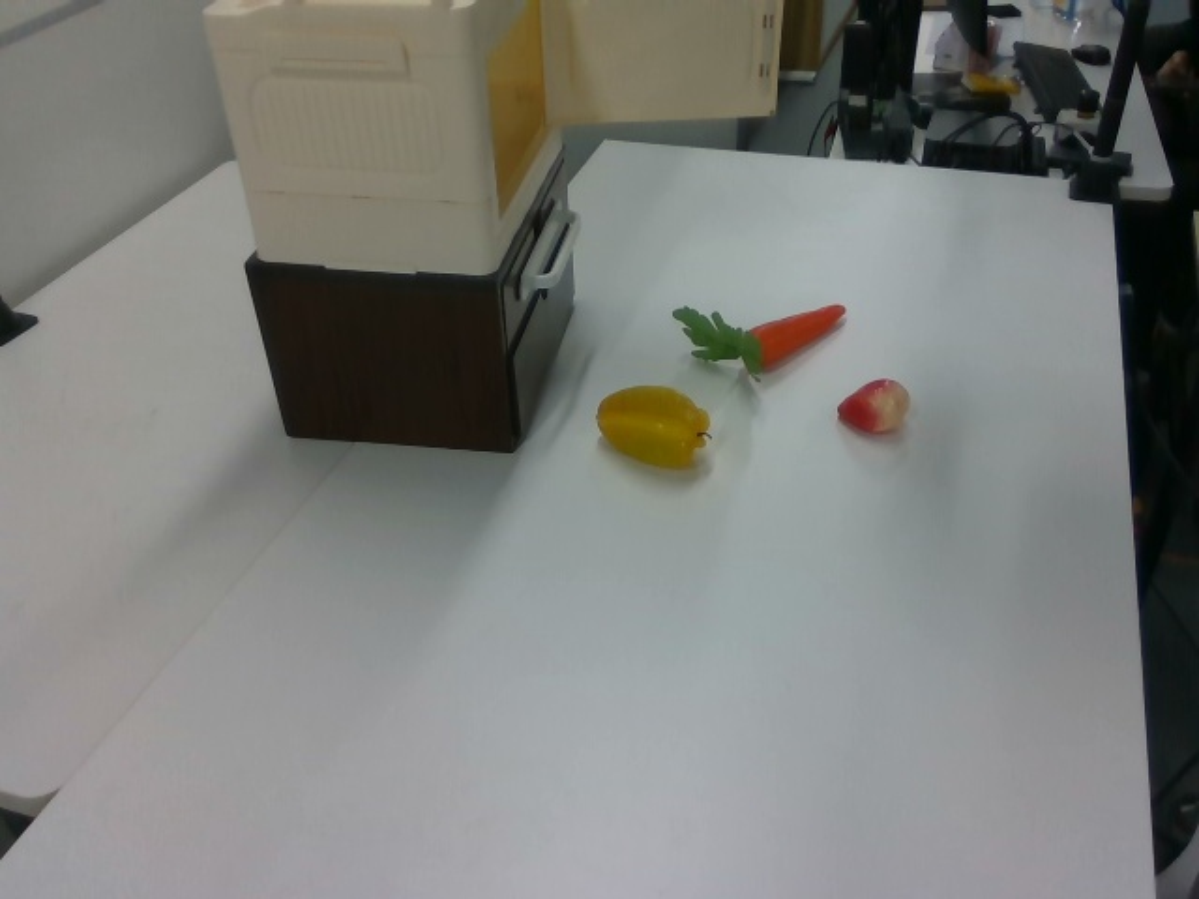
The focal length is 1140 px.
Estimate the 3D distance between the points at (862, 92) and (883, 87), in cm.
11.4
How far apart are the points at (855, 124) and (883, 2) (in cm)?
11.1
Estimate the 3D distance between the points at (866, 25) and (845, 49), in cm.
2.7
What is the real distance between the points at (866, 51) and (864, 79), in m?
0.025
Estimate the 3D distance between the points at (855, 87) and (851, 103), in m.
0.029
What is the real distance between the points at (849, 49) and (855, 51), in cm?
0.8
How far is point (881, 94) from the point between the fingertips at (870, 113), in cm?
4.4
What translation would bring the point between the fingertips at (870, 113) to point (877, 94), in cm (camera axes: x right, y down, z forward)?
1.5, -2.8, 3.1
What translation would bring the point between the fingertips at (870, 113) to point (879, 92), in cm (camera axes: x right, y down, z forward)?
1.6, -3.0, 2.9
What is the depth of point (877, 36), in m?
1.062
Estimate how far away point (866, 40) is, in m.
1.035
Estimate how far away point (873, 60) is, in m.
1.070
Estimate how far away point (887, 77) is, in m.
1.157
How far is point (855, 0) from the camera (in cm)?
105.2
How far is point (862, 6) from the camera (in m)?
1.050
